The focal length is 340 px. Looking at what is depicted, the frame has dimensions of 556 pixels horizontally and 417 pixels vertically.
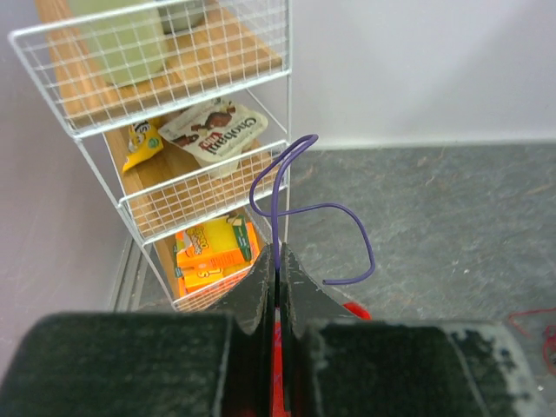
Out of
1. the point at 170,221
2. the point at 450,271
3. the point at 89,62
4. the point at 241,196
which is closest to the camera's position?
the point at 89,62

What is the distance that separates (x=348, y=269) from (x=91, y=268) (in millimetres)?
456

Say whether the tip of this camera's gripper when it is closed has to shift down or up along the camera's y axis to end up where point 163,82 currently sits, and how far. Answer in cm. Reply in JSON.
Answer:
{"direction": "up", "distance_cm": 12.5}

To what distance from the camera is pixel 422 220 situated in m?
0.71

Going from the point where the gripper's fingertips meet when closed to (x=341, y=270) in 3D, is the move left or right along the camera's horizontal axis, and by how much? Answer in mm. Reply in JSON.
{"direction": "right", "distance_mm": 111}

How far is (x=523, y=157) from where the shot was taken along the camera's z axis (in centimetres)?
82.3

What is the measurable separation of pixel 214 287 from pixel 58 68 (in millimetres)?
373

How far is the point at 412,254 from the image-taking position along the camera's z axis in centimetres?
65.5

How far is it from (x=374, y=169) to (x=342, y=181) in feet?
0.28

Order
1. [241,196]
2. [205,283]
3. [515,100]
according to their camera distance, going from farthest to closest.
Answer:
[515,100]
[205,283]
[241,196]

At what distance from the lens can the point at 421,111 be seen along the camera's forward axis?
80.4 cm

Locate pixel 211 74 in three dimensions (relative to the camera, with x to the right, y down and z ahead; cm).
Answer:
(-6.1, -11.5, 28.9)

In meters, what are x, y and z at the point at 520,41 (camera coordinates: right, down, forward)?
(0.485, -0.343, 0.689)

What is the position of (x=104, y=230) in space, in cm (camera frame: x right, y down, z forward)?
(-33.4, 4.0, 63.3)

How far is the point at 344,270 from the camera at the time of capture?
63.5cm

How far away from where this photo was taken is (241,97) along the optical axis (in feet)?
2.47

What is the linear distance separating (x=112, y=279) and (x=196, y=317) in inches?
27.83

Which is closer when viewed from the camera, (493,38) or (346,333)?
(346,333)

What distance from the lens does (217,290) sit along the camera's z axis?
56.1 cm

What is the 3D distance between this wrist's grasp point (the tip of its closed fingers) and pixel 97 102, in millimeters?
217

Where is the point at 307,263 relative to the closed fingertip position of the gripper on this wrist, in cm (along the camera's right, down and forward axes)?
(4.7, 8.3, 49.5)

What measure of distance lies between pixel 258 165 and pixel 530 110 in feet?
2.47

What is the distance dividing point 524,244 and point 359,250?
1.082 feet

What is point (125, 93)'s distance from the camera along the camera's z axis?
0.27 meters

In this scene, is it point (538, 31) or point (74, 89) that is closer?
point (74, 89)

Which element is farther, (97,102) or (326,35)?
(326,35)

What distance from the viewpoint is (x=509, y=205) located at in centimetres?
72.8
